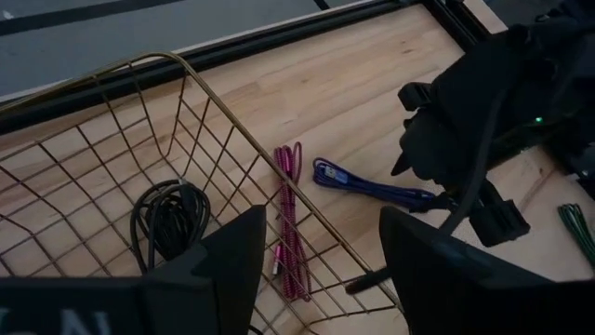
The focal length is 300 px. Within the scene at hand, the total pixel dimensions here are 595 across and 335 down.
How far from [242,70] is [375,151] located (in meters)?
0.207

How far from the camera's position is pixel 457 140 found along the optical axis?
225mm

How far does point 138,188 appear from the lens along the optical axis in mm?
301

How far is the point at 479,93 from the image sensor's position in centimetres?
19.5

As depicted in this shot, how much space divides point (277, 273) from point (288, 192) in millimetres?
88

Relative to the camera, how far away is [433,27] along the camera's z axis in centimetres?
56.7

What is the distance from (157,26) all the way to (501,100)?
5.150ft

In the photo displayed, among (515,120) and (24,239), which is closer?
(515,120)

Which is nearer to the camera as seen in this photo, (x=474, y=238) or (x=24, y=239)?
(x=24, y=239)

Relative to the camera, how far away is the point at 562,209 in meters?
0.469

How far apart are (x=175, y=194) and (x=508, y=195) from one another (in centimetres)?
46.8

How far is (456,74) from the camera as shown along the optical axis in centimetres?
20.4

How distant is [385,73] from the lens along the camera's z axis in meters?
0.474

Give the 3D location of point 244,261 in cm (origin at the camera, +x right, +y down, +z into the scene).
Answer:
(-1.4, 2.3, 7.8)

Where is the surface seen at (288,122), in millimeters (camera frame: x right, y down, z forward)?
(-14, -61, 384)

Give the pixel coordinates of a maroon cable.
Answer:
(290, 215)

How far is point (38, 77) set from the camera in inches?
44.95

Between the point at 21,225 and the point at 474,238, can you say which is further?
the point at 474,238

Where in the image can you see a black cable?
(167, 215)
